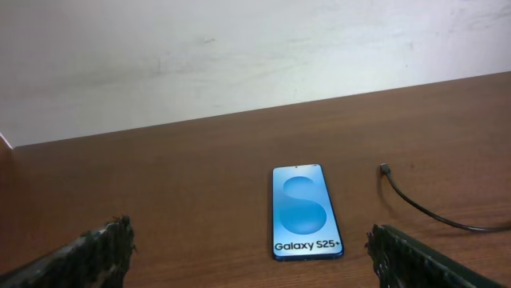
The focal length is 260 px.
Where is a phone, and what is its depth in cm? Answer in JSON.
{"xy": [307, 240], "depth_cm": 28.6}
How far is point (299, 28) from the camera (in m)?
0.54
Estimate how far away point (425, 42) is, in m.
0.57
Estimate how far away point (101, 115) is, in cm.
59.6
